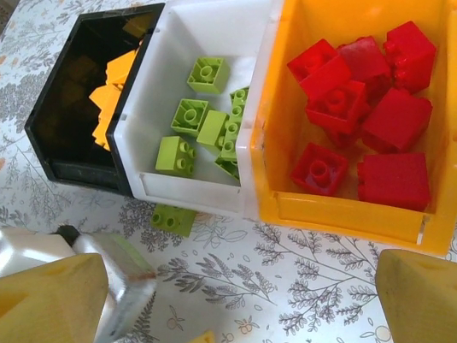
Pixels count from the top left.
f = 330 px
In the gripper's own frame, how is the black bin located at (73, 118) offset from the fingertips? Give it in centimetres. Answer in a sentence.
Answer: Shift 17.8 centimetres to the left, 6.0 centimetres down and 27.0 centimetres forward.
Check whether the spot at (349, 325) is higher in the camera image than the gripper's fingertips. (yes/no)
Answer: No.
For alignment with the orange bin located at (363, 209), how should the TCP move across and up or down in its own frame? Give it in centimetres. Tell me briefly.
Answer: It's 7.8 centimetres to the right and 5.5 centimetres down.
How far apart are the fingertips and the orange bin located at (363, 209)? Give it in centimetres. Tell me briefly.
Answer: Estimated at 13.9 centimetres.
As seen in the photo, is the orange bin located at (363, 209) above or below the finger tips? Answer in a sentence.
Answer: The orange bin located at (363, 209) appears above the finger tips in the photo.
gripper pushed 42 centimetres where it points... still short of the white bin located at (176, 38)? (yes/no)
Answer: No
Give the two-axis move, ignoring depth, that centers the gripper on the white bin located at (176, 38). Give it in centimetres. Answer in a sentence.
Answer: Move the gripper 5.7 centimetres to the left and 2.5 centimetres up.
